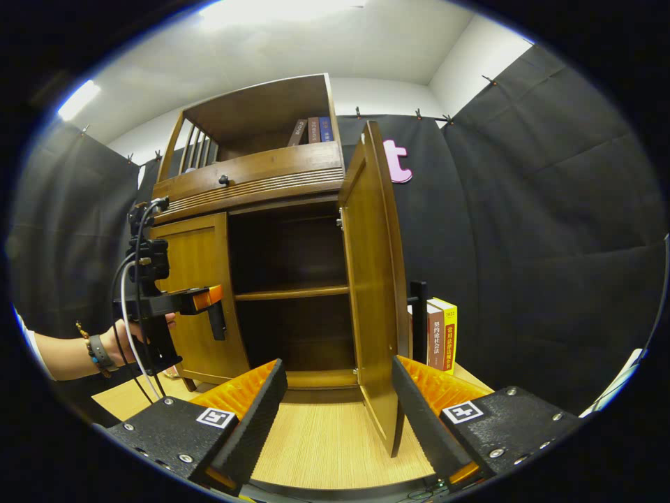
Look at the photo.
* **the spot at pixel (185,200) camera depth (centimetres):** 52.1
* **the spot at pixel (384,316) depth estimate (centimetres):** 23.3
* **the spot at pixel (309,230) observed depth (centimetres):** 85.3
* **depth to the spot at pixel (318,237) (centimetres):** 84.9
* **sensor-to-spot at pixel (197,346) distance (centimetres):** 50.7
